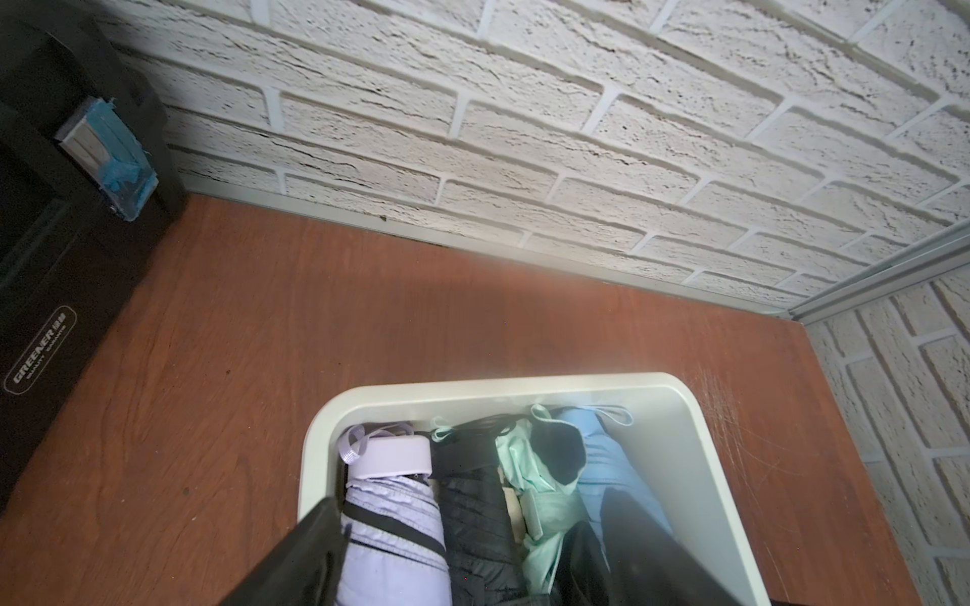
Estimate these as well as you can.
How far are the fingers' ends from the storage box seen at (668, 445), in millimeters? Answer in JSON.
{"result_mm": 261}
